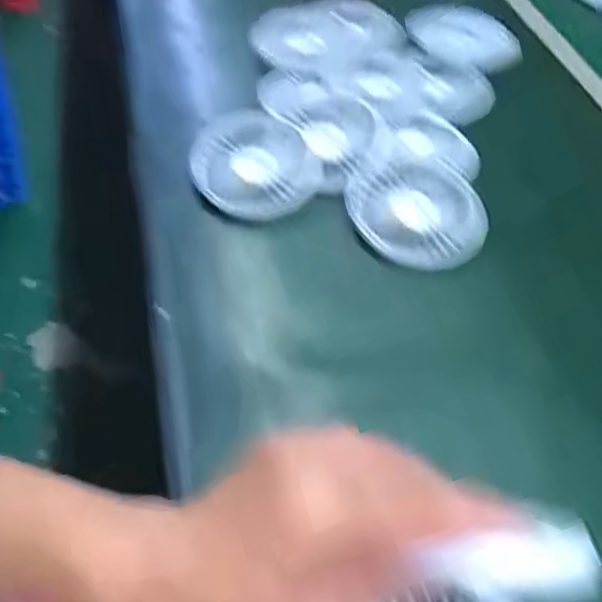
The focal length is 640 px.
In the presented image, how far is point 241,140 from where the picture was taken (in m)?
0.480

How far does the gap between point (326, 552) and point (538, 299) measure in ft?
0.811

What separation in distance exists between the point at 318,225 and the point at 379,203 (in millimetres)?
49

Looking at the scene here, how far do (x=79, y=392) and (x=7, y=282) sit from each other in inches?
12.56

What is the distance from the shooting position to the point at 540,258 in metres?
0.434

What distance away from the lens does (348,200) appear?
1.505 feet

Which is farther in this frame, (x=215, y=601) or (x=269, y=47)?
(x=269, y=47)

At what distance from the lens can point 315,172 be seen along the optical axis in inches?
18.64

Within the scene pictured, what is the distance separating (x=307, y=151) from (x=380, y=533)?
31.4 cm

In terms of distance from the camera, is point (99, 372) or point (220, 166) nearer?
point (220, 166)

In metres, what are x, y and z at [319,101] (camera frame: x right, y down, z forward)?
(0.015, -0.164, 0.520)

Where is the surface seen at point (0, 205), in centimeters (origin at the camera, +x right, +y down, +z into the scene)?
(-65.1, -20.7, 133.7)

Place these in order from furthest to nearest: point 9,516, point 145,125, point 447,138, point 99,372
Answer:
point 99,372
point 145,125
point 447,138
point 9,516

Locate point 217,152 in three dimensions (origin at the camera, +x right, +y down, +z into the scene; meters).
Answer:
(-0.063, -0.112, 0.474)

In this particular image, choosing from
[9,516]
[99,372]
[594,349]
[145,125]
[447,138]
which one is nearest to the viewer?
[9,516]

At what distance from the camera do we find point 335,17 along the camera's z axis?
2.032 ft

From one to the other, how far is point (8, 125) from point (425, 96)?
991 mm

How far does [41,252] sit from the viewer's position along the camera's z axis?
1287mm

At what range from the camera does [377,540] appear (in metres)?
0.230

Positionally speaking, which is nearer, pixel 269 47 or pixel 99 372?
pixel 269 47

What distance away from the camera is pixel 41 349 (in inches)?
46.15

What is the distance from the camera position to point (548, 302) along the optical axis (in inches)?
16.30

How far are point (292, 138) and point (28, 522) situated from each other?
1.049 ft
